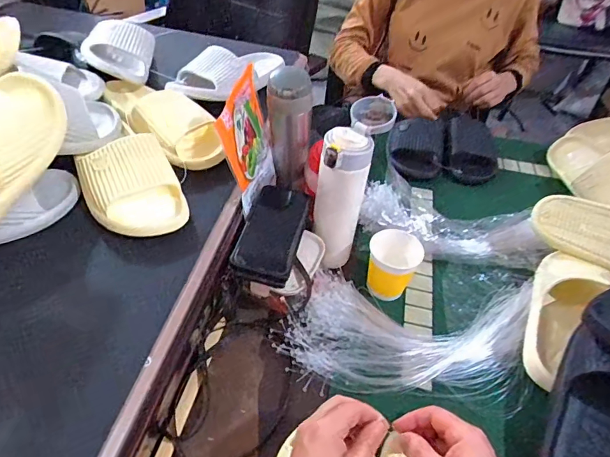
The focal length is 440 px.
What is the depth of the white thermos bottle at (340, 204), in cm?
59.1
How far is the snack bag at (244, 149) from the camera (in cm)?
62.0
